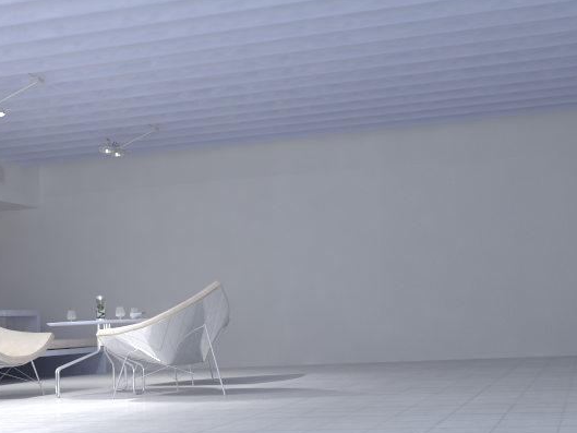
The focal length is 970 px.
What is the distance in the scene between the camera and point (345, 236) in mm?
10651

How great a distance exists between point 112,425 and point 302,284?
622cm

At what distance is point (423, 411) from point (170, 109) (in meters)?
5.13

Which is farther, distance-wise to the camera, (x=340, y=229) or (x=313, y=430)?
(x=340, y=229)

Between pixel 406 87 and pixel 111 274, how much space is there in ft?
15.0

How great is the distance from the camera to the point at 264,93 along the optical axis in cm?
873

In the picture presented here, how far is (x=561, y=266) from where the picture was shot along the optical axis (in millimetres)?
9931

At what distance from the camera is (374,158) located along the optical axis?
10634 mm

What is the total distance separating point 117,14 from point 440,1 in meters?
2.12

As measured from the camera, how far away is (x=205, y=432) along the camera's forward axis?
4.11 m

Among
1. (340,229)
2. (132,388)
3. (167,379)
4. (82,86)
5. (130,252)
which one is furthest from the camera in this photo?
(130,252)

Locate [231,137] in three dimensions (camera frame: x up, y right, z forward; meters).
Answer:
(0.86, -0.62, 10.68)

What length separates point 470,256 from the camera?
1022cm

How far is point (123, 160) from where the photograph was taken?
11551 mm

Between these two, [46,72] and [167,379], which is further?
[167,379]

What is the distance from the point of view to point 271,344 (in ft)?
35.4

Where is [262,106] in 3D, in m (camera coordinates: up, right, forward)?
(1.03, -0.24, 9.10)

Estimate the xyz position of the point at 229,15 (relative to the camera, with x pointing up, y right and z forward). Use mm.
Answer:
(1361, -399, 6607)

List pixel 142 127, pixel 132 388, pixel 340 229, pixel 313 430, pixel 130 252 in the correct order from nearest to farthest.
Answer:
pixel 313 430
pixel 132 388
pixel 142 127
pixel 340 229
pixel 130 252

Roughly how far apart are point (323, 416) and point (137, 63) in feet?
12.8

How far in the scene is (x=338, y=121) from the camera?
392 inches

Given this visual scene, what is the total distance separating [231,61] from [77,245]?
4705 millimetres

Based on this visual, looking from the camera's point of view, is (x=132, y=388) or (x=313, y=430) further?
(x=132, y=388)
